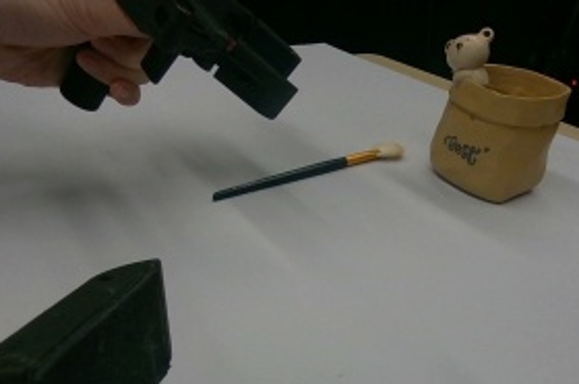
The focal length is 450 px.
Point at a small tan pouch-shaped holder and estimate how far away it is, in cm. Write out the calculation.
Location: (501, 118)
Opposite edges: (445, 114), (547, 148)
Size in pixels = sqrt((547 - 445)^2 + (148 - 114)^2) = 108 px
True size ≈ 7.3 cm
Depth = focal length * true size / size in pixels = 450 * 7.3 / 108 = 30.4 cm
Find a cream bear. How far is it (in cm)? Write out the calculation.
Location: (468, 48)
Opposite edges: (445, 55), (489, 55)
Size in pixels = 489 - 445 = 44 px
True size ≈ 2.8 cm
Depth = focal length * true size / size in pixels = 450 * 2.8 / 44 = 28.6 cm
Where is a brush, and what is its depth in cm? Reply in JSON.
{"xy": [387, 149], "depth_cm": 36.8}
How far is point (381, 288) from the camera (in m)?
0.24
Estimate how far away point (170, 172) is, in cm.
32.7
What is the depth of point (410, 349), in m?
0.20
